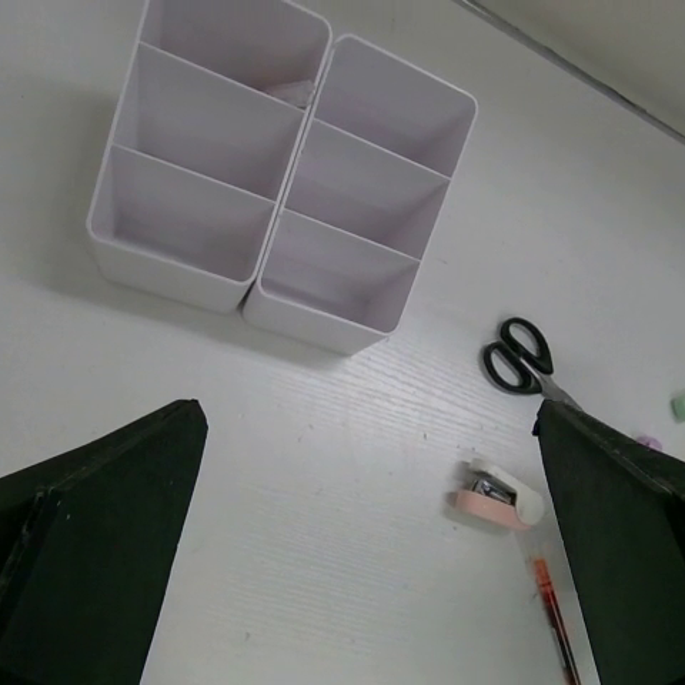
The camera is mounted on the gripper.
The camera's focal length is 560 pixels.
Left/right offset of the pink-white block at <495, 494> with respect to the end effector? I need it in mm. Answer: Roughly 84 mm right.
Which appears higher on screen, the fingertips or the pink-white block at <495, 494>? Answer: The fingertips are higher in the picture.
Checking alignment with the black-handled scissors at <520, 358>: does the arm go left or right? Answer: Right.
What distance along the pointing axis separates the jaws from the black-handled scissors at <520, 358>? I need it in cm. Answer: 21.1 cm more.
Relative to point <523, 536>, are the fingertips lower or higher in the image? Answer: The fingertips are higher in the image.
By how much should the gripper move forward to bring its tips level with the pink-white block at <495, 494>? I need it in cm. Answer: 9.9 cm more.
